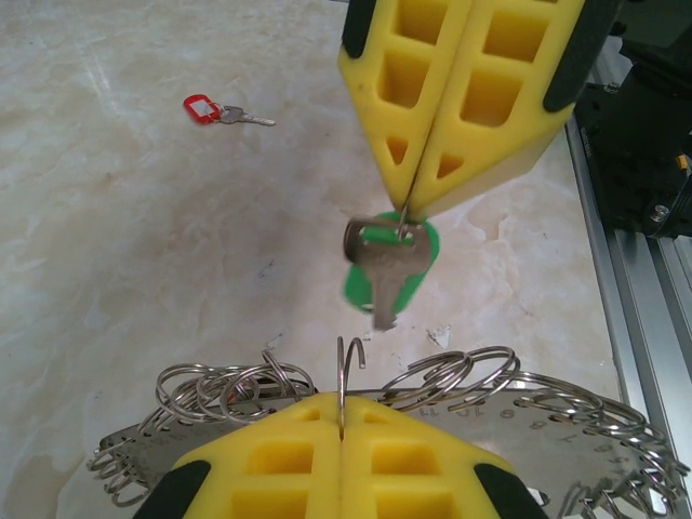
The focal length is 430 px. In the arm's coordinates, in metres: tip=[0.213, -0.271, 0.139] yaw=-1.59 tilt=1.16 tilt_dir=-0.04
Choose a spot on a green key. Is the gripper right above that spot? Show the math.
Green key: pixel (381, 265)
Where the gripper would land: below the picture
Offset right in the picture ≈ 0.010 m
Offset up in the picture ≈ 0.038 m
Picture right, in the arm's axes = (cos(yaw), sin(yaw)) = (cos(-1.59), sin(-1.59)) = (-0.019, -1.000)
Picture up, in the arm's axes = (-sin(yaw), cos(yaw)) = (1.000, -0.019)
Move = offset right × picture right + offset up × picture up = 0.010 × (-0.019, -1.000) + 0.038 × (1.000, -0.019) = (0.038, -0.011) m
Target = tip + move = (0.213, -0.271) + (0.038, -0.011) = (0.251, -0.282) m
Length of the move = √(0.038² + (-0.011)²) = 0.040 m
Lined up (within 0.02 m)? 0.040 ≥ 0.02, so no
